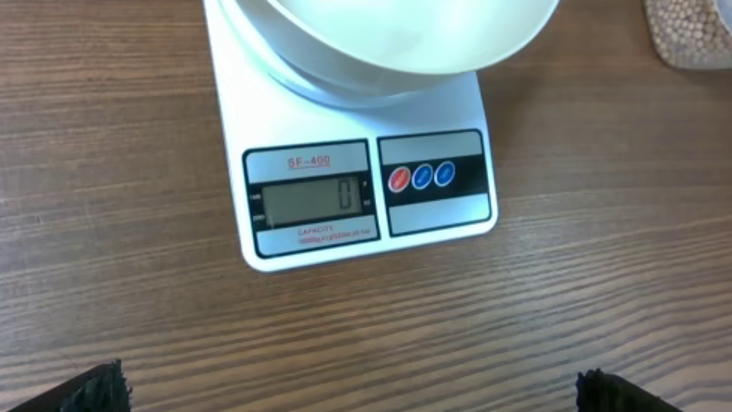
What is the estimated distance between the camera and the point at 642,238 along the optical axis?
34.6 centimetres

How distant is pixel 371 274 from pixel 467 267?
0.205 ft

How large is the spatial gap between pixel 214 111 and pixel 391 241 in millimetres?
119

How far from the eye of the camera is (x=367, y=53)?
254 mm

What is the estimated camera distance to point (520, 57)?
33.7 centimetres

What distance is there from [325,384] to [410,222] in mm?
99

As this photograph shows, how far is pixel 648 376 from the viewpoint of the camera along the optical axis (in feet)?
1.076

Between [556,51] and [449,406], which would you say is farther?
[556,51]

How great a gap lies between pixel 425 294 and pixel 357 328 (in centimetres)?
4.6

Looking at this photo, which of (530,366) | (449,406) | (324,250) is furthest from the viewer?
(530,366)

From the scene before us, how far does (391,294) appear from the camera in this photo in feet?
0.911

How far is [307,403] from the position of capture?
0.827 feet

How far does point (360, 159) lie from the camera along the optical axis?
0.263 m

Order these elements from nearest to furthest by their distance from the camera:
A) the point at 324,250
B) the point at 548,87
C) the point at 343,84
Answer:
1. the point at 343,84
2. the point at 324,250
3. the point at 548,87

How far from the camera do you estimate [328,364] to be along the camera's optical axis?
259mm

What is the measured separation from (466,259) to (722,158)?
0.252 metres

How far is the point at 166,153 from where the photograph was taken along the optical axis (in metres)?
0.251

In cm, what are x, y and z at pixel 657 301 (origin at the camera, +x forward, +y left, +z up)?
(34.1, -20.8, -6.8)

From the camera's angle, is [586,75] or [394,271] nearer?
[394,271]

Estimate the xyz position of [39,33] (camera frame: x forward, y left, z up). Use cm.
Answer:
(24.2, 16.2, 8.5)

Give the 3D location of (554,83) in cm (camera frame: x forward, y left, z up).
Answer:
(34.3, -13.2, 8.6)

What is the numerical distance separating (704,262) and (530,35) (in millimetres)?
268

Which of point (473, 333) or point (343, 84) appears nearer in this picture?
point (343, 84)
